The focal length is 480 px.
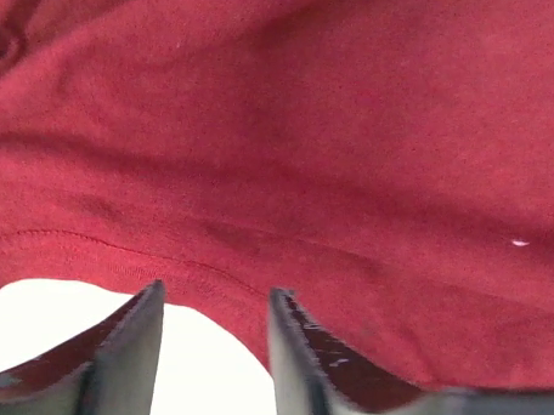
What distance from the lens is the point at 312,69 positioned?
0.532 feet

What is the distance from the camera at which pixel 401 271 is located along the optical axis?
20.2cm

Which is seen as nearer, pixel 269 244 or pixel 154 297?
pixel 154 297

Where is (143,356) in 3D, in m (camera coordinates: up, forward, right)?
(-0.036, 0.109, -0.032)

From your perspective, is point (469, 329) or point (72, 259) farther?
point (469, 329)

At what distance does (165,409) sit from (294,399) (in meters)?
0.18

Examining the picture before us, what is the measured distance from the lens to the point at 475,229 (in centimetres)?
19.4

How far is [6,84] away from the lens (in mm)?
147

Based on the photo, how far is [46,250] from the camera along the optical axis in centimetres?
18.0

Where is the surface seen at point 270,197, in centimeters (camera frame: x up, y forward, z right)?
(0.4, 17.8, -0.3)

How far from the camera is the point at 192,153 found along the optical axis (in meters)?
0.17

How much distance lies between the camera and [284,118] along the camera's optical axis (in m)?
0.17

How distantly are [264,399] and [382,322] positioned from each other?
0.07 metres

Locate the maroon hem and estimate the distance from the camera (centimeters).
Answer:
(90, 255), 18.3 centimeters

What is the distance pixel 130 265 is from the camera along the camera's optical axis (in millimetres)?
187

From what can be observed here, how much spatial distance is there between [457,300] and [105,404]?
172 millimetres

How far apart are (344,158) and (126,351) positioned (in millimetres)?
110

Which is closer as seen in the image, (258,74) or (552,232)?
(258,74)
